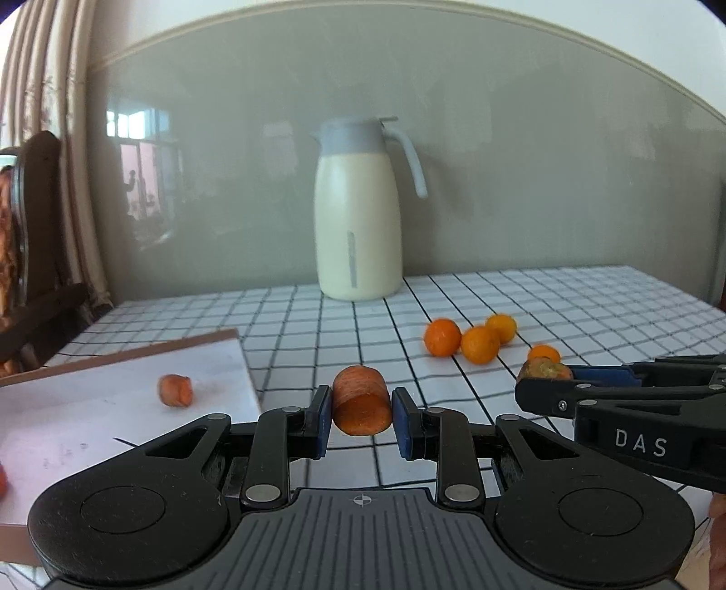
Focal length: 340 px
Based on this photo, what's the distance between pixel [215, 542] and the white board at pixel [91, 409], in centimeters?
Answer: It's about 33.4 cm.
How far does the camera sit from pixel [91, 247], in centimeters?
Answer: Around 53.4 cm.
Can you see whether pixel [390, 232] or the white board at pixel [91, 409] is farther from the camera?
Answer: Pixel [390, 232] is the more distant one.
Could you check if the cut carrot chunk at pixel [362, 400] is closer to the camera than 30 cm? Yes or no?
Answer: Yes.
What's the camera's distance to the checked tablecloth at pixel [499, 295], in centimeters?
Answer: Around 50.0 cm.
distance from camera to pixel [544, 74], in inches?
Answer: 19.9 in from the camera.
